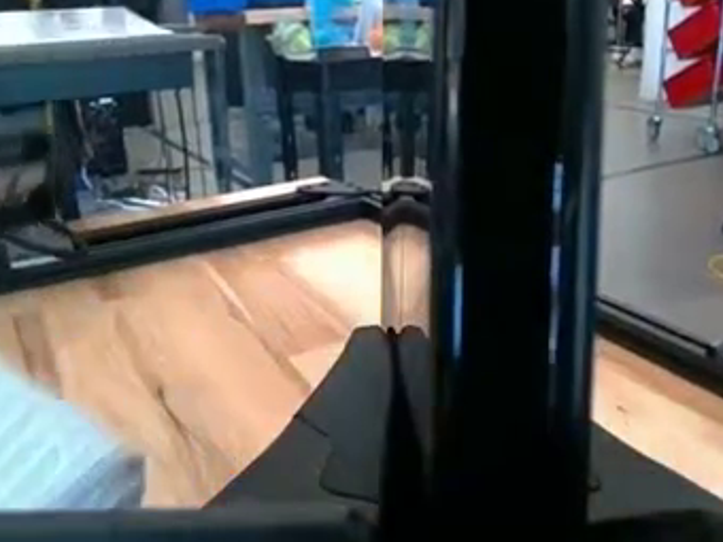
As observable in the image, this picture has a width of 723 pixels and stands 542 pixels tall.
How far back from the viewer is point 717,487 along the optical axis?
0.321m

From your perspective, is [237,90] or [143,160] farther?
[143,160]

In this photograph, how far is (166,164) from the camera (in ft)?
10.926

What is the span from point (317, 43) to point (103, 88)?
59.35 inches

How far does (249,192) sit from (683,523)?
806 mm

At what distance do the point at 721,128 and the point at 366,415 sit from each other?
443.3cm

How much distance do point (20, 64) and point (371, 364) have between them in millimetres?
883

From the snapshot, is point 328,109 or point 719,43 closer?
point 328,109

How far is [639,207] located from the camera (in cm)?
313.3

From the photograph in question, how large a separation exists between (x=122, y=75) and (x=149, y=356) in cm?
55.7

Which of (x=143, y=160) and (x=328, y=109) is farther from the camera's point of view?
(x=143, y=160)

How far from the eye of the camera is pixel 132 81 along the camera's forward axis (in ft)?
2.945

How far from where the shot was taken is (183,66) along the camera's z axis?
92.3 centimetres

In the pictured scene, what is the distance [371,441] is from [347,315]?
0.438m

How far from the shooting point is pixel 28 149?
32.7 cm

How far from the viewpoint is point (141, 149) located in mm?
3324

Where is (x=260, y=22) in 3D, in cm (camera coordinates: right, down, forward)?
(-34.9, -85.5, 232.7)

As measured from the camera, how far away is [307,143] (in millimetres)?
2548

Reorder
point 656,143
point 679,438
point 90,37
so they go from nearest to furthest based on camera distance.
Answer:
point 679,438 < point 90,37 < point 656,143

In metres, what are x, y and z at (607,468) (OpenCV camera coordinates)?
(0.023, 0.018, 0.065)

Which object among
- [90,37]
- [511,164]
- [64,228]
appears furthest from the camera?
[90,37]

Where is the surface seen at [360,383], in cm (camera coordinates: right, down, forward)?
(0.0, 1.3, 8.2)

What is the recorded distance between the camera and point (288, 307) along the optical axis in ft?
1.710
